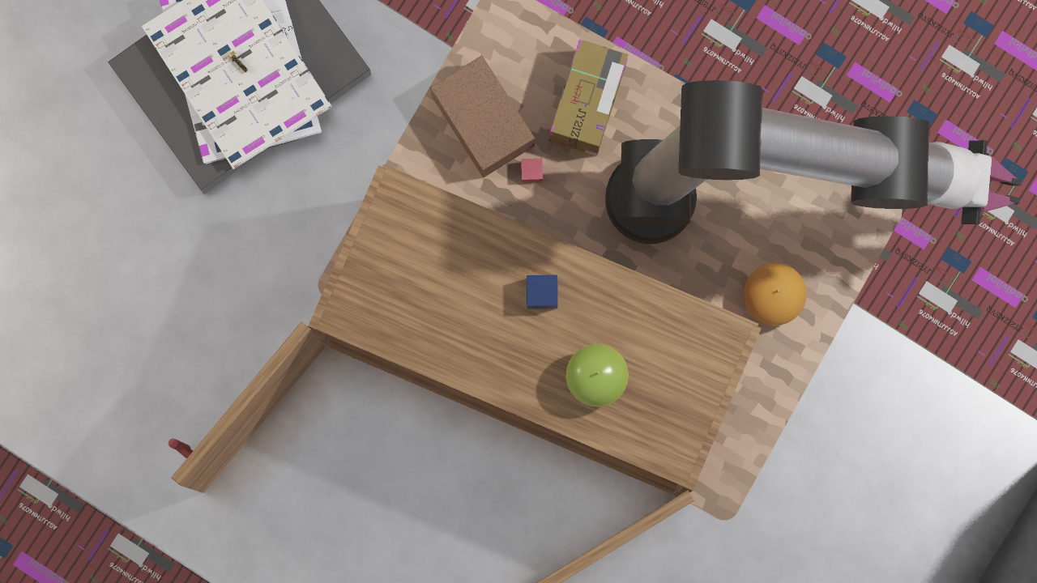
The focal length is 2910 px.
The offset in depth of the spot at (x=645, y=55) relative to the book near (x=224, y=86) is 0.69 m.
The vector from the box near (x=482, y=116) to the book near (x=224, y=86) has a length of 0.31 m.
The distance between the lens and the block near (x=542, y=291) is 3.23 m.
The distance from the camera to the box near (x=482, y=116) is 3.48 m.
The depth of the spot at (x=214, y=331) is 3.52 m.
The image puts the spot at (x=627, y=362) at a depth of 3.26 m.
